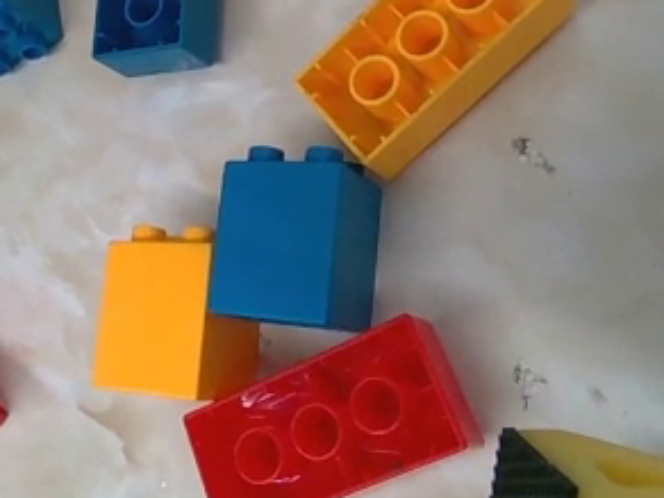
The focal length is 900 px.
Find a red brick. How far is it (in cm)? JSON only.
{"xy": [330, 426], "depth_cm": 20.7}
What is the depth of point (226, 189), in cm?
22.5
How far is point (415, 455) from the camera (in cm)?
19.5
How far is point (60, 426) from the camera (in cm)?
26.8
